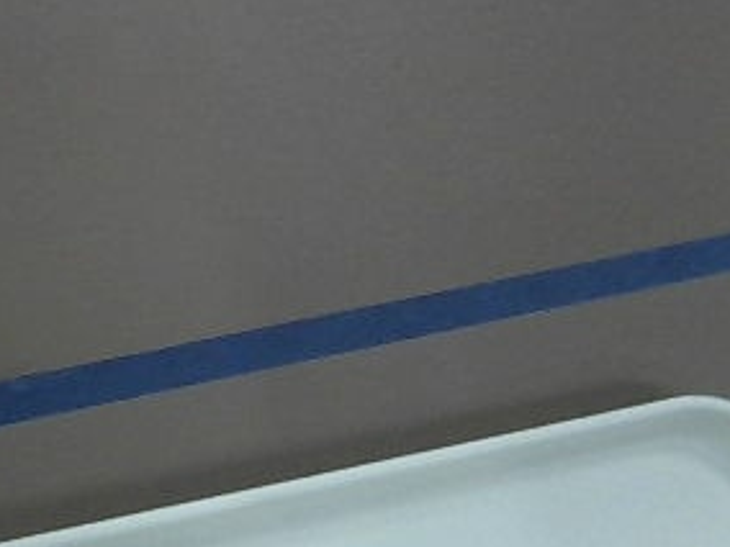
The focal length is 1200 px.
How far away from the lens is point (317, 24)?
0.937 feet

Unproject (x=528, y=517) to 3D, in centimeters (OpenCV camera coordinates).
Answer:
(3.6, 5.5, 27.4)

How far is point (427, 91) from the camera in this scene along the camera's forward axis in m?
0.291

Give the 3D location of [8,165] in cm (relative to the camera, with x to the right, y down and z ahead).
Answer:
(-7.7, -2.4, 25.3)

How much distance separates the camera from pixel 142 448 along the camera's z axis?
0.817ft

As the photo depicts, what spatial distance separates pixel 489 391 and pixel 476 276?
2.7cm

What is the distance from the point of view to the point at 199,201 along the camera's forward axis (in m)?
0.266

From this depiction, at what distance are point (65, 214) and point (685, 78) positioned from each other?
0.162m

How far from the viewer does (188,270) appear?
0.856ft

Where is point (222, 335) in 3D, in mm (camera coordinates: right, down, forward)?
(-31, 14, 260)

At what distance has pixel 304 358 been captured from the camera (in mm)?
266

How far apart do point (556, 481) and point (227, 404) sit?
0.078m

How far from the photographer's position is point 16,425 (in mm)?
241

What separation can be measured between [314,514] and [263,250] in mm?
60

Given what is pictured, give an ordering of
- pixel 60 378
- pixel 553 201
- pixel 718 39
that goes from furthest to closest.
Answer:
1. pixel 718 39
2. pixel 553 201
3. pixel 60 378

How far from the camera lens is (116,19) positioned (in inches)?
10.58

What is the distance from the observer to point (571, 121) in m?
0.303

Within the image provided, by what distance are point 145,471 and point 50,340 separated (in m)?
0.034

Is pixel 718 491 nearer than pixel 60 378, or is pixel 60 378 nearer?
pixel 60 378

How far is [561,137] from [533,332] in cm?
5.0

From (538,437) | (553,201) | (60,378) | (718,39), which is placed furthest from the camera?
(718,39)

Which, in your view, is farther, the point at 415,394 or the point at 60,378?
the point at 415,394

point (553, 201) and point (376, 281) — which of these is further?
point (553, 201)
